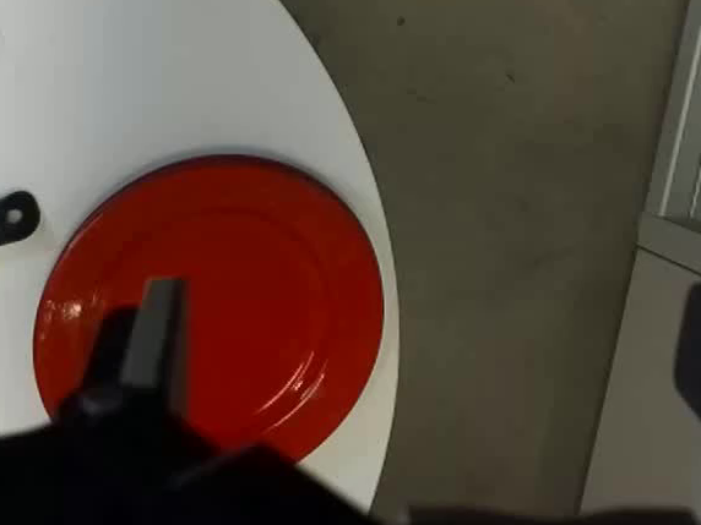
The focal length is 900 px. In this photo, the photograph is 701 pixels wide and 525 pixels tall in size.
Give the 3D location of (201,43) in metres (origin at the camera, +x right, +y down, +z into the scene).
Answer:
(-0.100, -0.148, 0.590)

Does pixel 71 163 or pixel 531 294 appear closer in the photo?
pixel 71 163

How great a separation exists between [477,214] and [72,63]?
101.8 cm

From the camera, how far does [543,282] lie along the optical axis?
5.231 ft

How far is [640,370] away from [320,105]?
46.46 inches

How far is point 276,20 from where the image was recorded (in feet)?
1.983

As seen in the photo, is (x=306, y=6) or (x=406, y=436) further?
(x=406, y=436)

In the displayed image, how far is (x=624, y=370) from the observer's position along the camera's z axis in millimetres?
1685

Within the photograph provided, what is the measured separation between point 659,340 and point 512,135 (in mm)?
451

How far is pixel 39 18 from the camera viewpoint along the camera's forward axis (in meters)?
0.549

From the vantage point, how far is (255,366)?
0.597m

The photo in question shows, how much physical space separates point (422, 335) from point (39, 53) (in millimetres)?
1075

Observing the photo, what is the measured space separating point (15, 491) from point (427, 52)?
52.25 inches

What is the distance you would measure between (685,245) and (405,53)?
60.6cm

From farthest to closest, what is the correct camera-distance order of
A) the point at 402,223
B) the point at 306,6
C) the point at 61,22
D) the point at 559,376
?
the point at 559,376 → the point at 402,223 → the point at 306,6 → the point at 61,22

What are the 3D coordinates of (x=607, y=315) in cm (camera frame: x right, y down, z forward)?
(45.1, 9.1, 166.1)

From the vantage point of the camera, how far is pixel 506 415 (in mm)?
1661

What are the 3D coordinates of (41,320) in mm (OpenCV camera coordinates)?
(-200, 38, 568)

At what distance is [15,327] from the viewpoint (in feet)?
1.968

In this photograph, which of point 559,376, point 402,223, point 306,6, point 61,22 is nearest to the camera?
point 61,22

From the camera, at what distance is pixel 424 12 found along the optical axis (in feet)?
4.445

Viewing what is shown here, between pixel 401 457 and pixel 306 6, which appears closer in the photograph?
pixel 306 6

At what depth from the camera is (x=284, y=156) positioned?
0.635 meters
